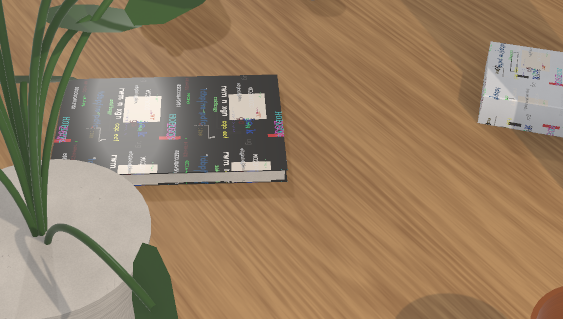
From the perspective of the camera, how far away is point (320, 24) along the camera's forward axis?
0.840 m

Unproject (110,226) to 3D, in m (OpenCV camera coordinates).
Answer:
(-0.092, 0.036, 0.487)

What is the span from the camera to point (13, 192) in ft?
1.484

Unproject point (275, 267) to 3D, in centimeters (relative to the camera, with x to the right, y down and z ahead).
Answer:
(-0.4, 7.3, 61.2)

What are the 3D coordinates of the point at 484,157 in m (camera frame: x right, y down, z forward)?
(0.156, -0.002, 0.703)

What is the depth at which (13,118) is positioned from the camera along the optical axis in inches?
17.16

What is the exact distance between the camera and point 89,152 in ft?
2.222

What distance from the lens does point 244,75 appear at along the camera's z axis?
29.75 inches

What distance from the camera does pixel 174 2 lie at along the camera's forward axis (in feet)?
1.053

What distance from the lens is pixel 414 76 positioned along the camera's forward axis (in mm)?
781

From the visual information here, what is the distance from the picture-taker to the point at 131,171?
26.08 inches

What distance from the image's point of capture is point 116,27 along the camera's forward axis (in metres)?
0.426
